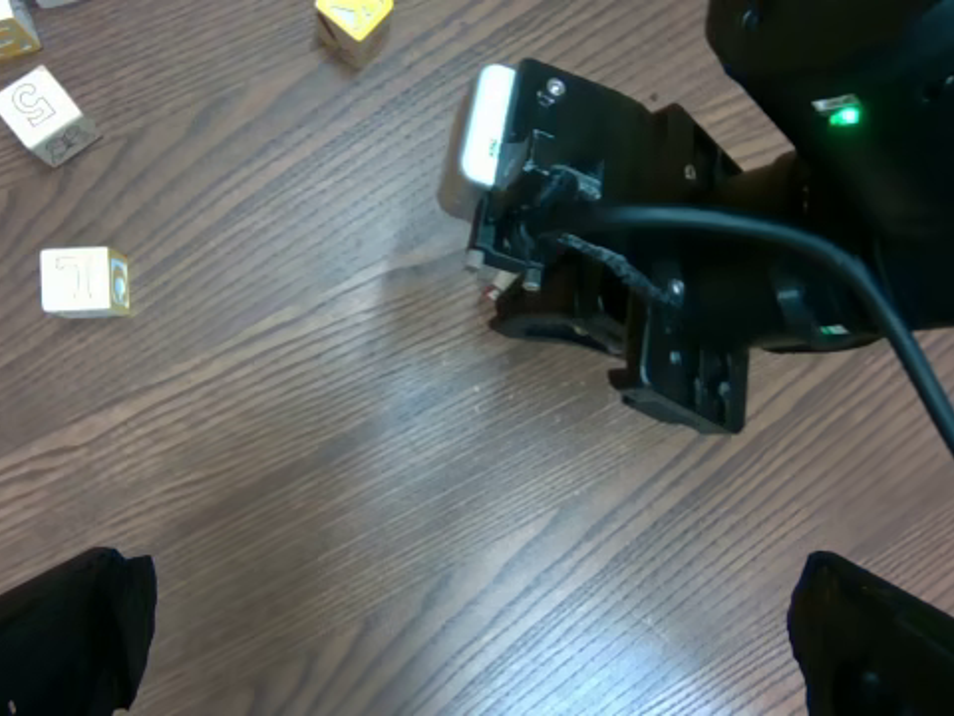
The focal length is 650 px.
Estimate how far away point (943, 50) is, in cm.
10.4
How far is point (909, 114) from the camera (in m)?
0.116
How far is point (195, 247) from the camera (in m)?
0.339
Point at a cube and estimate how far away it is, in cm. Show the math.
Location: (36, 108)
Endpoints: (21, 138), (70, 97)
Size in the image = √((70 - 21)² + (138 - 97)²) = 64 px
Actual size ≈ 3.0 cm
Distance from the camera = focal length · actual size / size in the image = 650 · 3.0 / 64 = 30.5 cm
